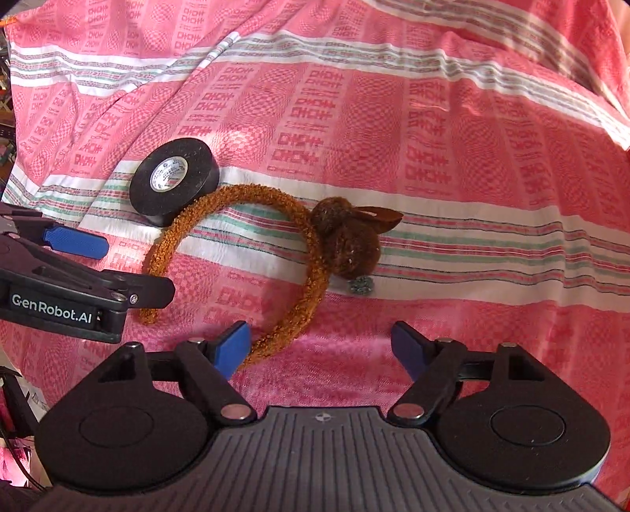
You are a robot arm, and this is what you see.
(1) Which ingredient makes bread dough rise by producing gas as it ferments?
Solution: Yeast
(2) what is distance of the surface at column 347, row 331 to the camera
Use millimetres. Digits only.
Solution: 171
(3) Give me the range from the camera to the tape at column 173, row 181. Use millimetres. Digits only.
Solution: 210
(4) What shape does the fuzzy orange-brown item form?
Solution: A ring
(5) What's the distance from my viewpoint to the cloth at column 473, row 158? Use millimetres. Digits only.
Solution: 222
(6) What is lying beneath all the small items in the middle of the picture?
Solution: A striped cloth
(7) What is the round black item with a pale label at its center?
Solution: A roll of tape
